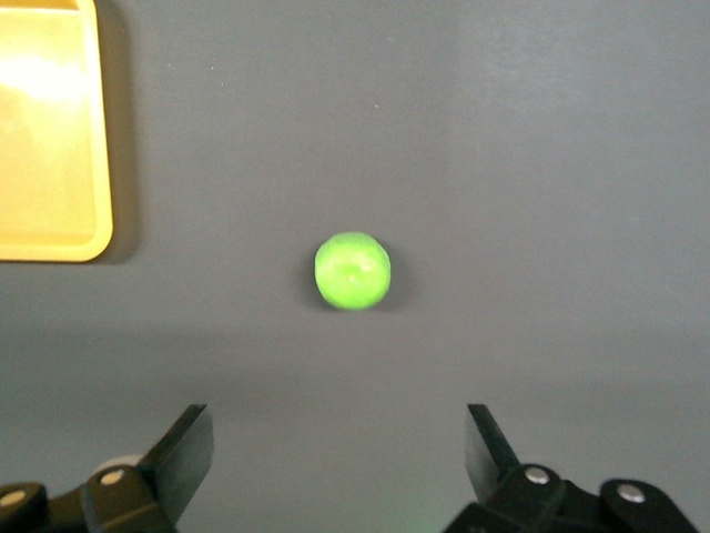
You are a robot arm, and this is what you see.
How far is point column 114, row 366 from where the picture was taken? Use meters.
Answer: 0.473 m.
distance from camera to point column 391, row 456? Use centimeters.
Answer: 49.1 cm.
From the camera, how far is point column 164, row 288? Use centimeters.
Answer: 45.7 cm.
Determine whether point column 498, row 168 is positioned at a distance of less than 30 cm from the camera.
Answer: Nope.
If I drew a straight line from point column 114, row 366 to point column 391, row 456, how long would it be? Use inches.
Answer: 12.8 in.
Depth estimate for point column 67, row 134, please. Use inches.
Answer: 16.9 in.
